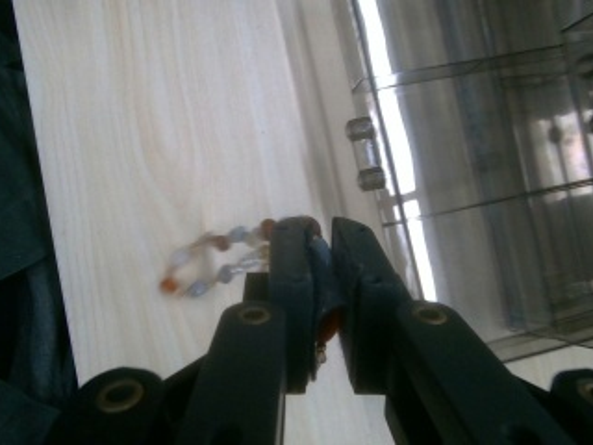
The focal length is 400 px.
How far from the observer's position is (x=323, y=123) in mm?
234

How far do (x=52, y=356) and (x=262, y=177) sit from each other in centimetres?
18.9

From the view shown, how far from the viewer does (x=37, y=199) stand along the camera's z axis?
0.824ft

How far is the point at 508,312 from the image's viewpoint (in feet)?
0.844

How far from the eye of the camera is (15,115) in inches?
10.09

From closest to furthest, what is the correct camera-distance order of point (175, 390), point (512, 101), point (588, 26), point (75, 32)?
point (175, 390) < point (588, 26) < point (75, 32) < point (512, 101)

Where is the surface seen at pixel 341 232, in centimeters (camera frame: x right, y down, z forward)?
(1.1, 0.2, 9.6)

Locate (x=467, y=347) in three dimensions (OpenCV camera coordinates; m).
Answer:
(0.027, 0.019, 0.064)

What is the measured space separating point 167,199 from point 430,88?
17.4cm

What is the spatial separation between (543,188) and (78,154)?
28.1 cm

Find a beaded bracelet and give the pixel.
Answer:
(208, 264)

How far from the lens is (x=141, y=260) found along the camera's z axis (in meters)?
0.201

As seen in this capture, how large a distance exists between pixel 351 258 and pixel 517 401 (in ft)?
0.132

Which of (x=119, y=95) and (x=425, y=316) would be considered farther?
(x=119, y=95)

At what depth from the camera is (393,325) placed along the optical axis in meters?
0.073

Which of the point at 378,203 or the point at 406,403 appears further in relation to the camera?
the point at 378,203

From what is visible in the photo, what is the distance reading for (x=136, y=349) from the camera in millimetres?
198

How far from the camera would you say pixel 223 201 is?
21.5cm
